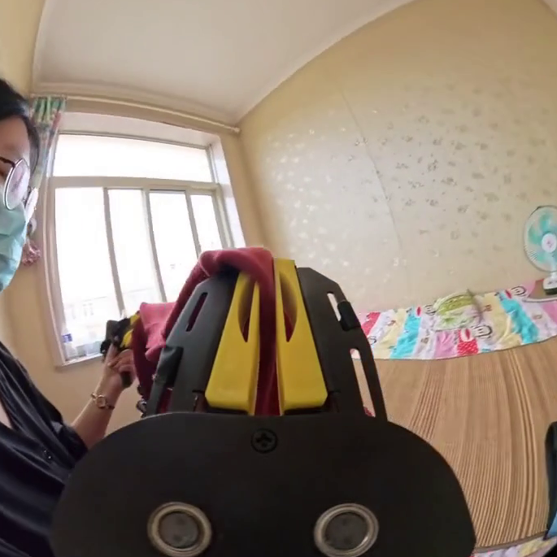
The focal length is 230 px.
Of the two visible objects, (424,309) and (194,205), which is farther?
(194,205)

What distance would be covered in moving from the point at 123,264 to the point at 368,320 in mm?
2089

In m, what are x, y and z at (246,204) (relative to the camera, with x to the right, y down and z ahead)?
(-0.352, -0.825, 2.445)

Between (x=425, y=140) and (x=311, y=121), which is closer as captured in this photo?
(x=425, y=140)

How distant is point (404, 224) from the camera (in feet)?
5.281

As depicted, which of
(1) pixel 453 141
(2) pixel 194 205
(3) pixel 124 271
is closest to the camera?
(1) pixel 453 141

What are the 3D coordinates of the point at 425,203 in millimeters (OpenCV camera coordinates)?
(1120, -543, 1467)

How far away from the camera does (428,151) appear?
4.406 ft

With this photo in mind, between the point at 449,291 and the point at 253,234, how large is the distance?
76.20 inches

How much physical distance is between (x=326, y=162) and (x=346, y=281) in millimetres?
1112

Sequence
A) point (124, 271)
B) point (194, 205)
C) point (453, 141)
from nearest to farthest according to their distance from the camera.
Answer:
point (453, 141), point (124, 271), point (194, 205)

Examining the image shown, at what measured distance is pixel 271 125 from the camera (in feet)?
7.261

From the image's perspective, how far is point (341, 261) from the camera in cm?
203.1

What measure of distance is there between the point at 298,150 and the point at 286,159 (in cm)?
17.3

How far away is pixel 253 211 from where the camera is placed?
248.8 centimetres

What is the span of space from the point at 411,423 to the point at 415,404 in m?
0.105

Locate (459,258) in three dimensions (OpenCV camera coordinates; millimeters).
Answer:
(1330, -122, 1378)

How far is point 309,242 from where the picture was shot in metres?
2.215

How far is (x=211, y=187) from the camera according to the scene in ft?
7.930

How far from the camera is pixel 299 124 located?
1988mm

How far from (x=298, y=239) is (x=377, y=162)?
106.3 cm

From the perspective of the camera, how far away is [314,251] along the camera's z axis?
2.203 m

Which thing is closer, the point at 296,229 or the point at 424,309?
the point at 424,309
